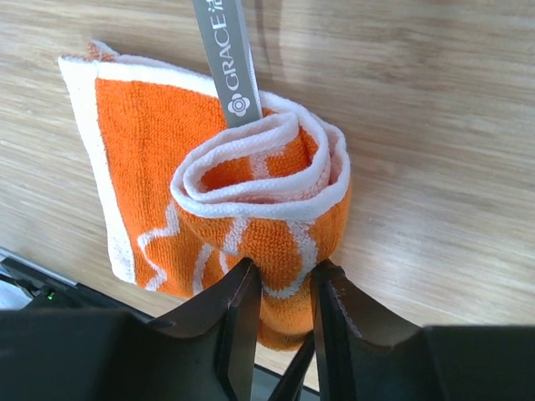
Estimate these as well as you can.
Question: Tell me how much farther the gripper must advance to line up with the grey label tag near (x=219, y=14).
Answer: Around 2.8 cm to go.

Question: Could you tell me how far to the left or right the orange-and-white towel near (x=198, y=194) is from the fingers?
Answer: About 2.8 cm left, I think.

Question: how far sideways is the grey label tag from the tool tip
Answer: Should be 1.8 cm left.

